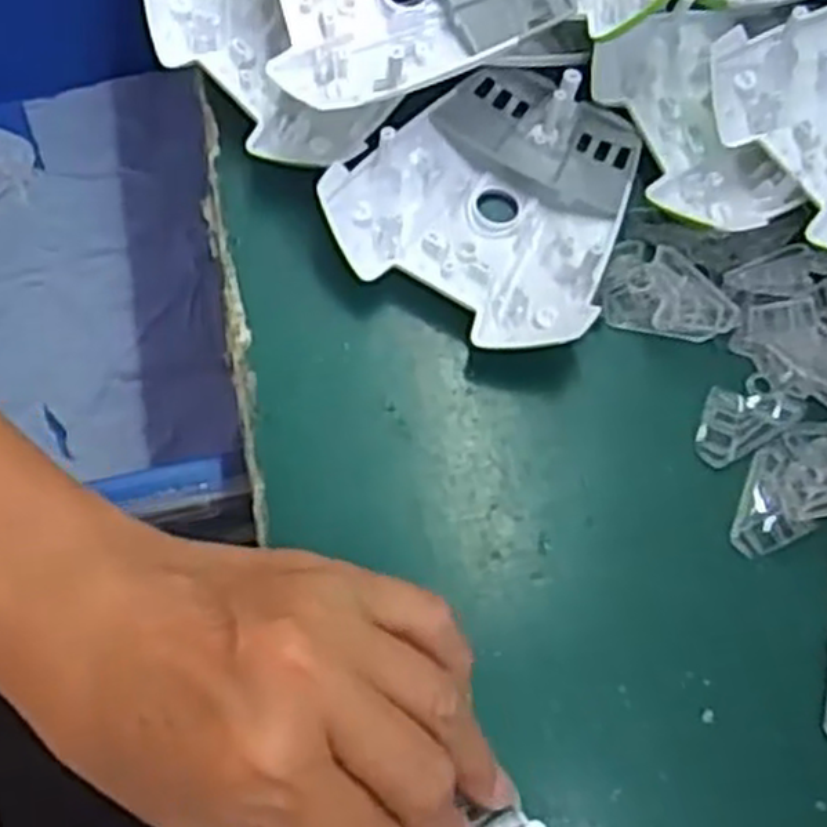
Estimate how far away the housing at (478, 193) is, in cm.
37.3
